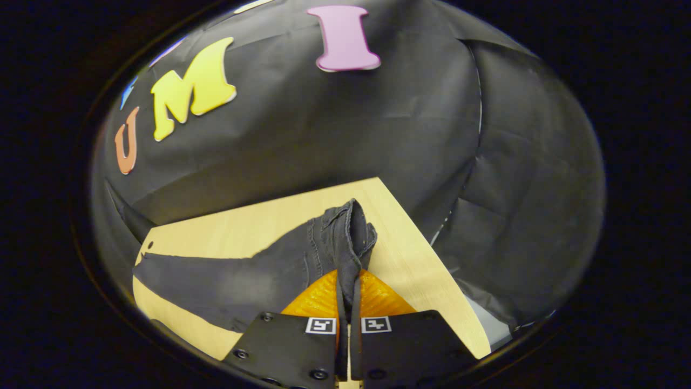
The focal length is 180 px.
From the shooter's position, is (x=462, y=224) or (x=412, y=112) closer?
(x=412, y=112)

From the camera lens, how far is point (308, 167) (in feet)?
1.609

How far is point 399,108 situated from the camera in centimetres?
42.5

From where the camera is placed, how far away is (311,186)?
537 mm

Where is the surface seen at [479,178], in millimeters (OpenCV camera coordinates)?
(518, -94, 530)

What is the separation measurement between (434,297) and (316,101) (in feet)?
1.700

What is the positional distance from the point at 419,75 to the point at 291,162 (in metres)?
0.490

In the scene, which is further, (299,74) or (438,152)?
(438,152)

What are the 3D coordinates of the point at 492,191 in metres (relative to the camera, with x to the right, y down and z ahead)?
(0.564, -0.036, 0.494)

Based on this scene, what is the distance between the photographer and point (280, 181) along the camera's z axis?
0.496 meters

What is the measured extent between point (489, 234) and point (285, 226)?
2.611 ft

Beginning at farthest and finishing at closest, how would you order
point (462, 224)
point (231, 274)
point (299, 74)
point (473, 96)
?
1. point (462, 224)
2. point (473, 96)
3. point (299, 74)
4. point (231, 274)

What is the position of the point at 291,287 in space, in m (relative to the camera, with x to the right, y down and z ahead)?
(-0.093, 0.168, 0.247)

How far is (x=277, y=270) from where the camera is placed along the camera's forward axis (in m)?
0.279

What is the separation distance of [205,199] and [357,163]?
1.751ft

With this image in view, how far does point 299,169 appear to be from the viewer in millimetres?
486

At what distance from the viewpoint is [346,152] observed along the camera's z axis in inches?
19.27

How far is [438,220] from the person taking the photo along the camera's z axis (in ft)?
2.419

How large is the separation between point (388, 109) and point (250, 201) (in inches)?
21.11

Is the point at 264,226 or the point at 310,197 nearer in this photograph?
the point at 264,226

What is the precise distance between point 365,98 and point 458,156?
384mm

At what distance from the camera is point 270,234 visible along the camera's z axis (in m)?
0.380

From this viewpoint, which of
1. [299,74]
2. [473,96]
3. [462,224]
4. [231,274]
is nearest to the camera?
[231,274]
